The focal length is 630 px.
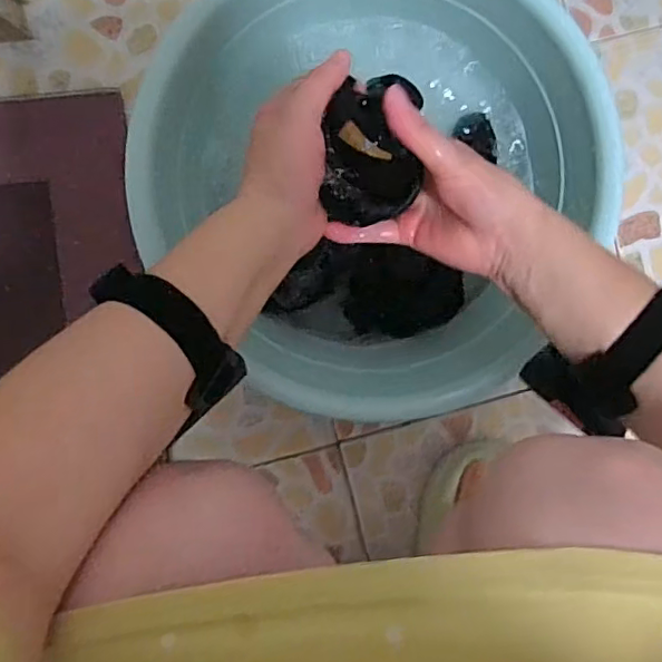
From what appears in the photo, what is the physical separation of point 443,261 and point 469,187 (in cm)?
6.4

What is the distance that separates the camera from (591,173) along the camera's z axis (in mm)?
463

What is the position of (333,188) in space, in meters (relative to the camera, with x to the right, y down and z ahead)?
(0.003, -0.091, 0.390)

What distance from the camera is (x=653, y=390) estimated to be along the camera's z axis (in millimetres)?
336

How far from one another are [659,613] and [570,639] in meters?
0.028

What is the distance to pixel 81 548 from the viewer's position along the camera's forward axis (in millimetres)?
277

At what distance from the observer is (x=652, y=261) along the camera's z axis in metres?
0.597

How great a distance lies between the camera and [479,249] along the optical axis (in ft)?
1.270

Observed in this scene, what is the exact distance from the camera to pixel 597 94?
433mm

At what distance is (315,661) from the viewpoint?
0.789 feet

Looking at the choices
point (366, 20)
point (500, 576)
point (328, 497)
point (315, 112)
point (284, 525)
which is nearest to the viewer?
point (500, 576)

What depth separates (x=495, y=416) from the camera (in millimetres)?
619

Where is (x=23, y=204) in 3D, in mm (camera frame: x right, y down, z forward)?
(-267, -113, 553)

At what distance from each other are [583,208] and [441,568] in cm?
34.1

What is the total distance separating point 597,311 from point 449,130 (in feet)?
0.889

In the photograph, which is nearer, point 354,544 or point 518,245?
point 518,245

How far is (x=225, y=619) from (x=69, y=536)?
0.072 m

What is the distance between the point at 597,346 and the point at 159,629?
25.2 centimetres

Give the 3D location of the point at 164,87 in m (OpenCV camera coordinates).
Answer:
(-0.115, -0.170, 0.423)

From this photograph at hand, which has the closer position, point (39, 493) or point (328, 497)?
point (39, 493)

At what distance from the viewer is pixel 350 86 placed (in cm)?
37.9

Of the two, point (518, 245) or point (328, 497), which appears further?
point (328, 497)

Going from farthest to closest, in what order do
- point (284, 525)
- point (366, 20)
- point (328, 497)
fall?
1. point (328, 497)
2. point (366, 20)
3. point (284, 525)
